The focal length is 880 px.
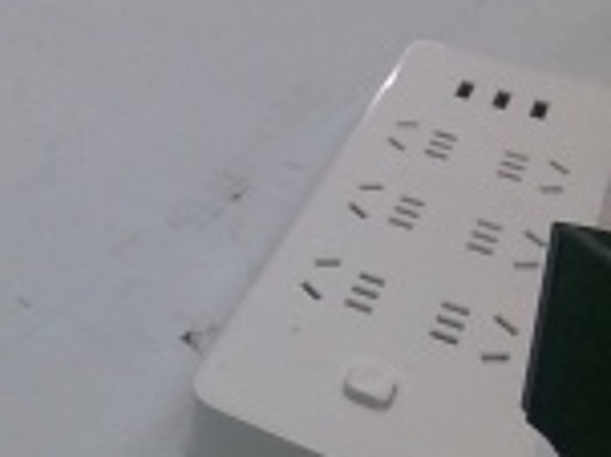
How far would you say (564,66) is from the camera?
0.44 meters

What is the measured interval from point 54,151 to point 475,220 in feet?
0.55

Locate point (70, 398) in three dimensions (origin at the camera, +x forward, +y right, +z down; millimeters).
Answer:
(260, -72, 52)

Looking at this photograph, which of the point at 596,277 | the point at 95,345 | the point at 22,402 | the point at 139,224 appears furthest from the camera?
the point at 139,224

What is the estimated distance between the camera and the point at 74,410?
25.6 centimetres

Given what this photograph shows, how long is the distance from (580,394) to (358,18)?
1.248 feet

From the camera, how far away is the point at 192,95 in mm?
393

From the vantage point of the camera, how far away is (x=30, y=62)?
0.40 m

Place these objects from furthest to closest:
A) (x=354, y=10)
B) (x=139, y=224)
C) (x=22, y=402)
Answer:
1. (x=354, y=10)
2. (x=139, y=224)
3. (x=22, y=402)

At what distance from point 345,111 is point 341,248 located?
0.13 meters

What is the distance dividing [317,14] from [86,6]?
0.12 meters

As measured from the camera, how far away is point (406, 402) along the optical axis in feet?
0.78

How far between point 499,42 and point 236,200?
0.18 metres

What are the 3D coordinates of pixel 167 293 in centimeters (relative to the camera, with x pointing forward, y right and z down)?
(29.9, -4.8, 2.2)

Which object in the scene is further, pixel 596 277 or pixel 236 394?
pixel 236 394

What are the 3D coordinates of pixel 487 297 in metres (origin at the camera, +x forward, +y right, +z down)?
(0.274, 0.052, 0.021)

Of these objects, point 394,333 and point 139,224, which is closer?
point 394,333

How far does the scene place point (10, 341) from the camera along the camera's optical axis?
0.27 meters

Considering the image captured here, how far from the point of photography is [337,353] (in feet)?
0.81

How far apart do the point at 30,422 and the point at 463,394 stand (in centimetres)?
12.3

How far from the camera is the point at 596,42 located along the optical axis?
46.4cm

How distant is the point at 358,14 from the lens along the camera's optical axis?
465mm

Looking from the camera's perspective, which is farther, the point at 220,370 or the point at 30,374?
the point at 30,374
